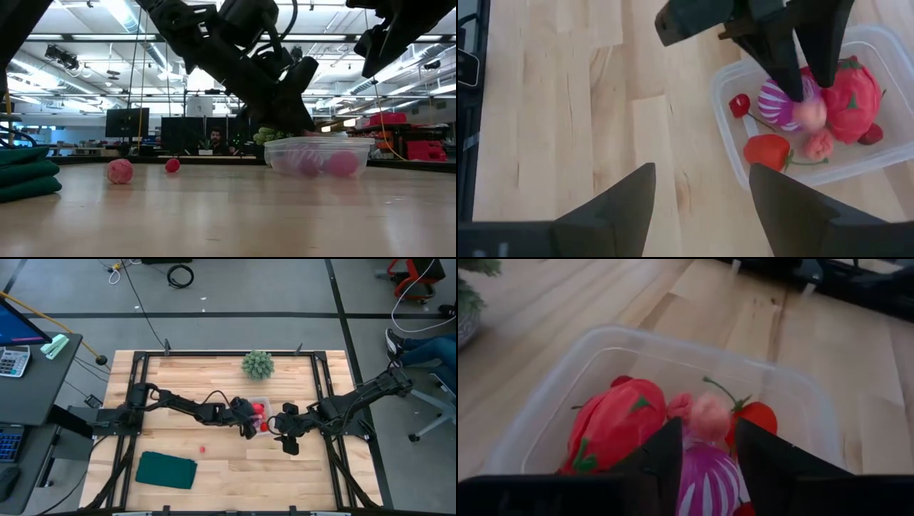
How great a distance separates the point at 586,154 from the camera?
265mm

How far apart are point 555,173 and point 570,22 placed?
0.201 metres

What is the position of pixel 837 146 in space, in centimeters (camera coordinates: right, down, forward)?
(15.6, 1.9, 23.7)

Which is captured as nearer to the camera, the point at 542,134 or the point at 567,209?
the point at 567,209

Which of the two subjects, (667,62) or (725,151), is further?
(667,62)

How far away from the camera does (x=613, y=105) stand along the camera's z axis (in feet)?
0.903

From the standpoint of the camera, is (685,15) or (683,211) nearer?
(685,15)

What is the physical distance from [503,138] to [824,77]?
353 millimetres

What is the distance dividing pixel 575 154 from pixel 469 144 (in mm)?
144

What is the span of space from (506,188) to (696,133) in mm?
230

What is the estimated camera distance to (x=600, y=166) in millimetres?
260

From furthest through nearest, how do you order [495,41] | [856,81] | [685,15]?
[495,41] → [856,81] → [685,15]

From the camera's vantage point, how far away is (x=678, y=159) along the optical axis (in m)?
0.252

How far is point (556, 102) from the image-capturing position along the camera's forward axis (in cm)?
28.5

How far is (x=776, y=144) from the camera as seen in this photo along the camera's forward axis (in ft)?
0.713

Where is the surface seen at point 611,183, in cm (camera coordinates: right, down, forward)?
(-8.2, 6.0, 25.4)

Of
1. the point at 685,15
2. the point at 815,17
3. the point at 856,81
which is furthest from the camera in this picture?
the point at 856,81

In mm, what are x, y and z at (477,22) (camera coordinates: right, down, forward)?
(-296, -152, 327)

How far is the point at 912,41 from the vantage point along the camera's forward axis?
0.833ft

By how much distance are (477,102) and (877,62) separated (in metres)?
0.484

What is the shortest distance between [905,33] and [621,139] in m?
0.338

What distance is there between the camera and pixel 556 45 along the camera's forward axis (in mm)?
305

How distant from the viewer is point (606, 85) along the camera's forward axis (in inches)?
11.11
